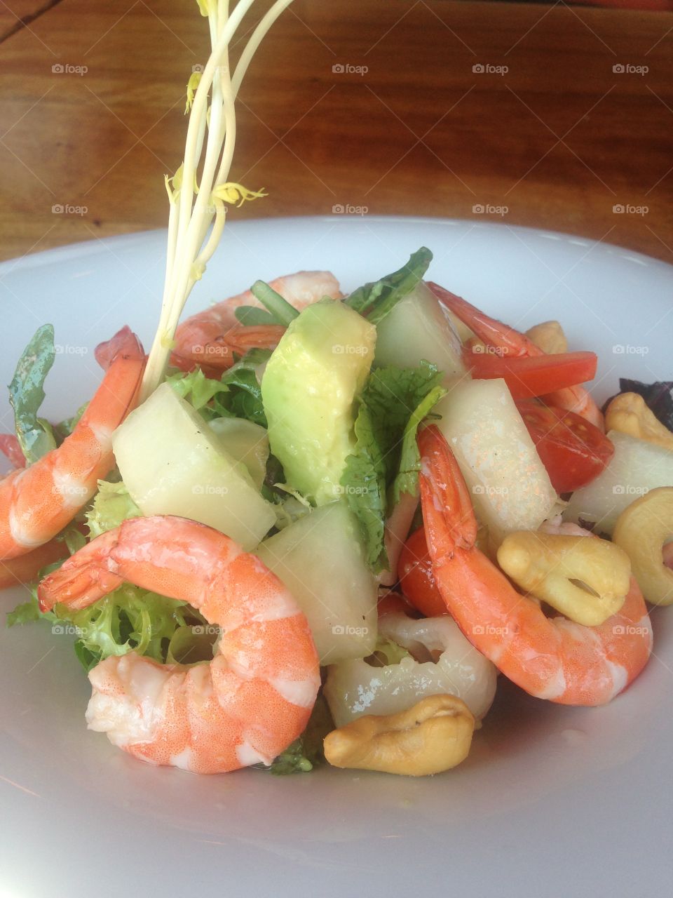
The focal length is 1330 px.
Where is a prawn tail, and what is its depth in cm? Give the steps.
Location: (443, 497)
Endpoints: (431, 425), (452, 552)
Span in the image = √((452 - 431)² + (552 - 425)²) = 129 px
Actual span ≈ 2.5 cm
Distance = focal length · actual span / span in the image = 1330 · 2.5 / 129 = 25.8 cm
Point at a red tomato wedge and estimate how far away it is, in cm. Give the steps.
Location: (533, 371)
Endpoints: (465, 364), (594, 372)
Span in the image = √((594 - 465)² + (372 - 364)²) = 129 px
Actual span ≈ 2.9 cm
Distance = focal length · actual span / span in the image = 1330 · 2.9 / 129 = 29.9 cm
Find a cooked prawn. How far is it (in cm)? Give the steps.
Location: (196, 693)
Endpoints: (113, 532), (272, 758)
Span in the image = √((272 - 113)² + (758 - 532)²) = 276 px
Actual span ≈ 5.0 cm
Distance = focal length · actual span / span in the image = 1330 · 5.0 / 276 = 24.1 cm
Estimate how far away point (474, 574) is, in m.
0.250
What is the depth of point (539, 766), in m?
0.247
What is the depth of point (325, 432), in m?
0.267
